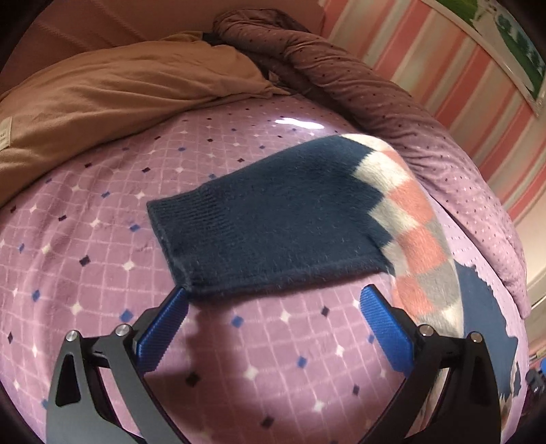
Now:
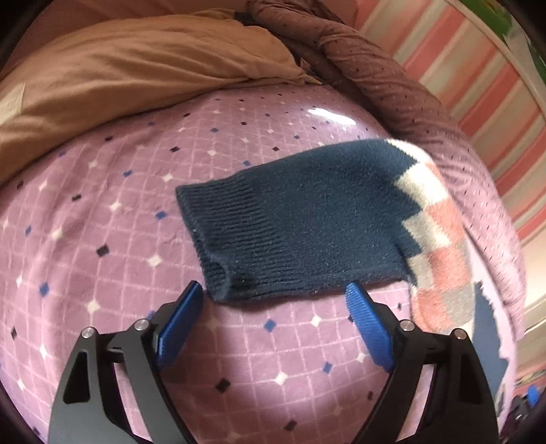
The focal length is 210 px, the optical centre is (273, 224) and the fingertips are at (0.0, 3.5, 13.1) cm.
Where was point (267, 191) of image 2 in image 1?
[230, 198]
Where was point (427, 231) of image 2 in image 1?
[393, 217]
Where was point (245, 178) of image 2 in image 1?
[208, 189]
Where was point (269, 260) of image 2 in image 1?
[232, 260]
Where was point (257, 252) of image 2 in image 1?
[221, 253]
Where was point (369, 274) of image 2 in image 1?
[339, 267]
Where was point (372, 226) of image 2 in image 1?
[341, 222]
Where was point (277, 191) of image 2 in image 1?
[240, 197]
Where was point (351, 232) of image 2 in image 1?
[317, 228]
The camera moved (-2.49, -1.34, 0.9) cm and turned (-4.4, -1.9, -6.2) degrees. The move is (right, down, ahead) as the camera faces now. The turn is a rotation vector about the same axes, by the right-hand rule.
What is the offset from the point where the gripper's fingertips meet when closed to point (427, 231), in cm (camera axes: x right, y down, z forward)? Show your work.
Match in image 1: (393, 217)
Lens distortion: too large to triangulate
Depth ≈ 14.2 cm
Right of the camera ≈ 13.0 cm
Down from the camera ≈ 0.6 cm
Offset = (right, down, depth) - fingertips = (13.0, 0.6, 14.2) - (0.0, 3.5, 13.1) = (13.0, -2.9, 1.1) cm
If I closed now, would that point be between the fingertips? no
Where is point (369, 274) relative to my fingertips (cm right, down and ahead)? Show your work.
Match in image 1: (339, 267)
Lens distortion: too large to triangulate
Depth ≈ 16.6 cm
Right of the camera ≈ 8.4 cm
Down from the camera ≈ 4.4 cm
Offset = (right, down, depth) - fingertips = (8.4, 4.4, 16.6) - (0.0, 3.5, 13.1) = (8.4, 0.9, 3.5) cm
If I closed now, would that point be between the fingertips? no
